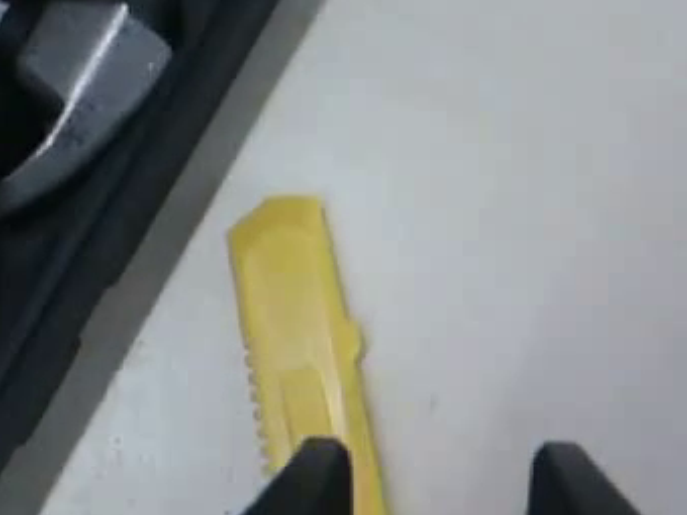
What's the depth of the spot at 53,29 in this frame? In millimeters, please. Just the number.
211
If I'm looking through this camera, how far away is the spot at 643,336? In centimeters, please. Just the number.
21.7
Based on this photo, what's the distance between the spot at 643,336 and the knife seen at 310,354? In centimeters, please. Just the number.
7.4
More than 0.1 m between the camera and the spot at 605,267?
yes
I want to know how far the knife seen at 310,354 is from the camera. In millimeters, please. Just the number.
213
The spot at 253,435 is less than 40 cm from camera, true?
yes
